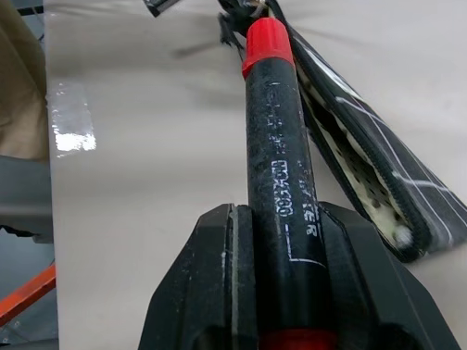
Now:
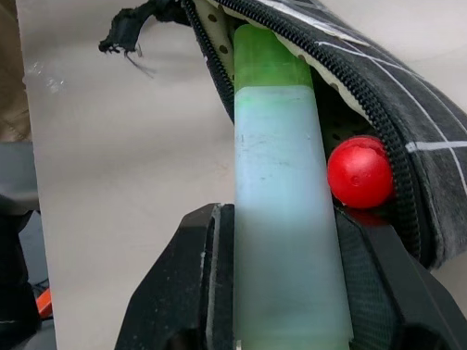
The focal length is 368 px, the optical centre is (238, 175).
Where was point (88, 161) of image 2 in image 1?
[107, 178]
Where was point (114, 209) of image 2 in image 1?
[130, 224]
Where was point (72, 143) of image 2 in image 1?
[92, 160]
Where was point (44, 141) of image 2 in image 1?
[63, 154]
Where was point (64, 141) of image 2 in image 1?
[84, 157]
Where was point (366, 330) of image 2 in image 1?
on the gripper
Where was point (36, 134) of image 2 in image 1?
[55, 147]
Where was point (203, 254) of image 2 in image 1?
on the gripper
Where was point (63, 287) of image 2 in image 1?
[74, 292]
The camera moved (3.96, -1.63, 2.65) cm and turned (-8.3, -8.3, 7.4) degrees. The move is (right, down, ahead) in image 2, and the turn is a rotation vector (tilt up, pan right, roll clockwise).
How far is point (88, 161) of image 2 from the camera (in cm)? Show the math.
Match in image 1: (107, 178)
Lens distortion: small
Without the rotation = (107, 178) rotated by (8.3, 8.3, -7.4) degrees = (162, 138)
Disparity in x = 162 − 88 = 74 px
Pixels from centre = 162 − 238 = -76 px
Depth = (focal length × move right − pixels from centre × move ahead) / disparity = (368 × 3.96 − (-76) × 2.65) / 74 = (1457.28 − (-201.4)) / 74 = 1658.68 / 74 = 22.4 cm
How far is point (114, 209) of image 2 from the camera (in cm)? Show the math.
Match in image 1: (130, 224)
Lens distortion: small
Without the rotation = (130, 224) rotated by (8.3, 8.3, -7.4) degrees = (190, 179)
Disparity in x = 190 − 114 = 76 px
Pixels from centre = 190 − 238 = -48 px
Depth = (focal length × move right − pixels from centre × move ahead) / disparity = (368 × 3.96 − (-48) × 2.65) / 76 = (1457.28 − (-127.2)) / 76 = 1584.48 / 76 = 20.8 cm
